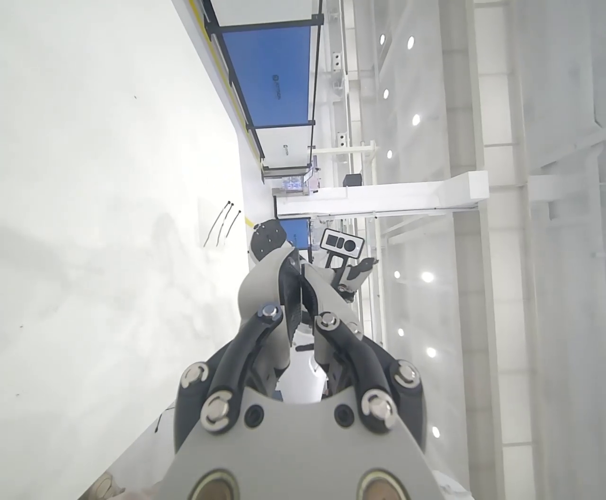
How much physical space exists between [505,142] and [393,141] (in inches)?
69.52

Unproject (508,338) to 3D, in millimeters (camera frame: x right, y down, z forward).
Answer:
(2758, 1076, 2778)

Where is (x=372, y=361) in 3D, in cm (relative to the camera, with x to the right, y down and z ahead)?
(2.5, 3.5, 7.0)

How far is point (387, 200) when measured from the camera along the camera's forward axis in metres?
3.410

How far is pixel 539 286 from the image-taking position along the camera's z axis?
8.738 feet

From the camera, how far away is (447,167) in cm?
326.4

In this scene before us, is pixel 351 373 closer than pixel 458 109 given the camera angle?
Yes

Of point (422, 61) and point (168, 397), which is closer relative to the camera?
point (168, 397)

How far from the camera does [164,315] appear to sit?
26.3cm

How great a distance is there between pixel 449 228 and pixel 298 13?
10.929ft

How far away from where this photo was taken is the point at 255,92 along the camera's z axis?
1.891 metres

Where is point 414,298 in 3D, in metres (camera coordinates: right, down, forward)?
(2.248, 0.824, 4.100)

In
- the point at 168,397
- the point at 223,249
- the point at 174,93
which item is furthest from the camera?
the point at 223,249

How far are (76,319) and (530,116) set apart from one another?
4.607 metres

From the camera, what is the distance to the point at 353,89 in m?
4.425

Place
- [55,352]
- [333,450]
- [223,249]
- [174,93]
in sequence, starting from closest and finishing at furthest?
[333,450] → [55,352] → [174,93] → [223,249]

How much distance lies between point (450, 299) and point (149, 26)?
4.197 metres

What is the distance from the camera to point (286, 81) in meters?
1.797

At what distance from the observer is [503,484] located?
109.61 inches

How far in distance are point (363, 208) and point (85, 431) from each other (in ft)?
12.018

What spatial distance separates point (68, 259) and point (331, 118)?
16.822 feet

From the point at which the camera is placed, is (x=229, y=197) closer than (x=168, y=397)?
No

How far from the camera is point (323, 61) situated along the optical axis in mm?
4142
